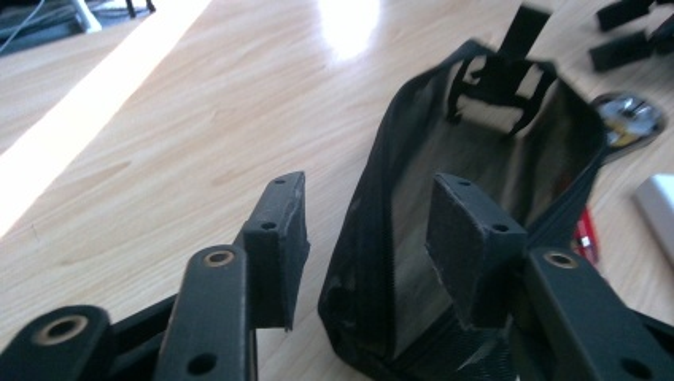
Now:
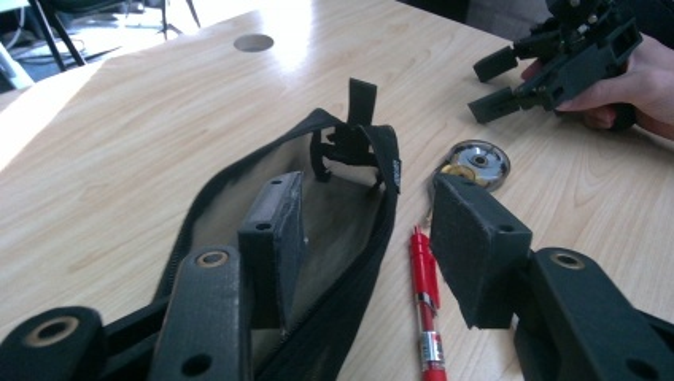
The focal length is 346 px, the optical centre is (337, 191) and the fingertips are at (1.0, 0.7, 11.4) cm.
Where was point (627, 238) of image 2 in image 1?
out of view
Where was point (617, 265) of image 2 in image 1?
out of view
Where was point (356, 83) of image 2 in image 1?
[526, 11]
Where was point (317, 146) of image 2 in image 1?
[457, 83]
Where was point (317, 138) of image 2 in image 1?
[461, 74]
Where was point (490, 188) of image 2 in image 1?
[640, 144]
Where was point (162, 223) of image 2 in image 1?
[296, 148]
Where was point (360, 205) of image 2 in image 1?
[495, 150]
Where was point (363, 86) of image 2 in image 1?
[533, 14]
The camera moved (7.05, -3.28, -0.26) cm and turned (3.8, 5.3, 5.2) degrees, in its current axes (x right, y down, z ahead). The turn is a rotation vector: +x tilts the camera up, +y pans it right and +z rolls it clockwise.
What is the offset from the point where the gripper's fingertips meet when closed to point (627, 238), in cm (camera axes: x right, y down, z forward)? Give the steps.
In image 1: out of view, so can't triangulate
Depth by eye ≈ 24.9 cm
Right of the camera ≈ 21.1 cm
Down from the camera ≈ 3.5 cm
From the fingertips = (right, down, depth) - fingertips = (21.1, 3.5, 24.9) - (1.0, 0.7, 11.4) = (20.1, 2.8, 13.5) cm
Between the fingers? no
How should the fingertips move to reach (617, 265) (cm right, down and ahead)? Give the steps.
In image 1: out of view, so can't triangulate
Depth by eye ≈ 23.4 cm
Right of the camera ≈ 19.2 cm
Down from the camera ≈ 5.1 cm
From the fingertips = (right, down, depth) - fingertips = (19.2, 5.1, 23.4) - (1.0, 0.7, 11.4) = (18.2, 4.4, 12.0) cm
Between the fingers? no
